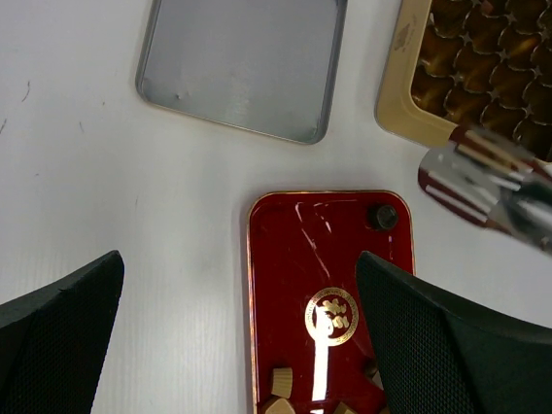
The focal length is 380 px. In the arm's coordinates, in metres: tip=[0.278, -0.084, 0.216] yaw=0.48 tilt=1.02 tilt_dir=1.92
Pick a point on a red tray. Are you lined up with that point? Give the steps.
Red tray: at (308, 239)
Spot straight below the gripper: (194, 266)
Gap right in the picture ~ 0.110 m
Gap up in the picture ~ 0.026 m
Picture right, in the arm's axes = (cos(yaw), sin(yaw)) = (cos(0.48), sin(0.48)) = (0.887, 0.462)
Picture up, in the arm's axes = (-sin(yaw), cos(yaw)) = (-0.462, 0.887)
Move = gap right * picture right + gap up * picture up = 0.110 * (0.887, 0.462) + 0.026 * (-0.462, 0.887) = (0.086, 0.074) m
Target = tip + move = (0.278, -0.084) + (0.086, 0.074) = (0.364, -0.010) m
Distance to move = sqrt(0.086**2 + 0.074**2) = 0.113 m
Lined up (within 0.02 m)? 0.113 >= 0.02, so no
